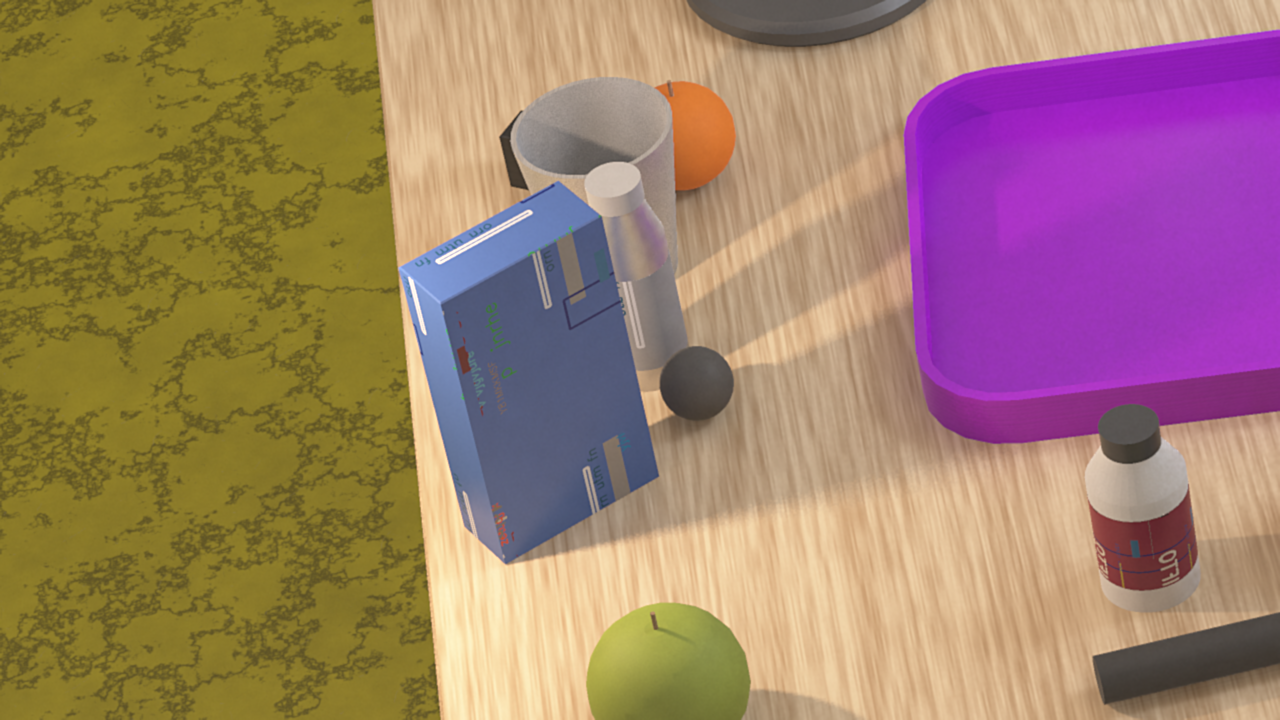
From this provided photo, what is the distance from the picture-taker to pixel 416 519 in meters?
3.96

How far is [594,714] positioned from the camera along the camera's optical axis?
104.07 inches

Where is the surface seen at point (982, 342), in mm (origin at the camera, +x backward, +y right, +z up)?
(-2864, 183, 9)

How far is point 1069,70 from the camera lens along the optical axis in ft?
9.83

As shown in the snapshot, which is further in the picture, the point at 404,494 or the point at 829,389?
the point at 404,494

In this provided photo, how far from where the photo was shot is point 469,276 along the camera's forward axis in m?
2.70

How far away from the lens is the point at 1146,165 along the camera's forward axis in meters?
2.96

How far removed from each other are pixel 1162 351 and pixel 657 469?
274 millimetres

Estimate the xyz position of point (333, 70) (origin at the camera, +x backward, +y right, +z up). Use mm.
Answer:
(-4405, -252, 238)

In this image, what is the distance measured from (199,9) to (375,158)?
0.944ft

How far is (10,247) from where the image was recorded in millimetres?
4294

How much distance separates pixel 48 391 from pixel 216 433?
0.517 feet

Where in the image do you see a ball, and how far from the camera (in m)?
[696,383], 2.832 m

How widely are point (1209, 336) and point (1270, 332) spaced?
0.106 ft

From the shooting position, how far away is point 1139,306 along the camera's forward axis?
286.5 cm

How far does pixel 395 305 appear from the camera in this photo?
4.15 m

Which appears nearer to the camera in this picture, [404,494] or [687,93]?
[687,93]

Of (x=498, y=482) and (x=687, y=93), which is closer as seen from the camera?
(x=498, y=482)
